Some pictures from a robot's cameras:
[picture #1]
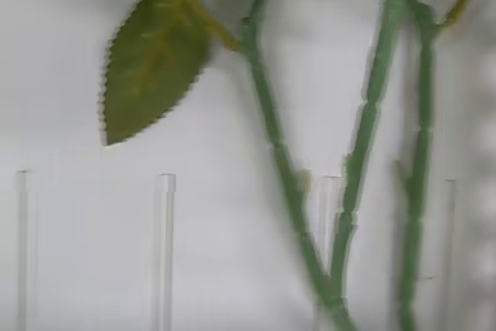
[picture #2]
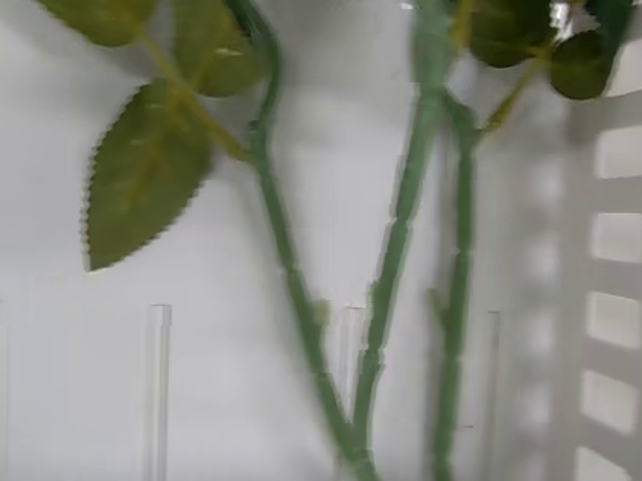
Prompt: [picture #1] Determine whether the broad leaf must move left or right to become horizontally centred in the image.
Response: Right.

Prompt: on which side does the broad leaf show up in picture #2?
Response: Left.

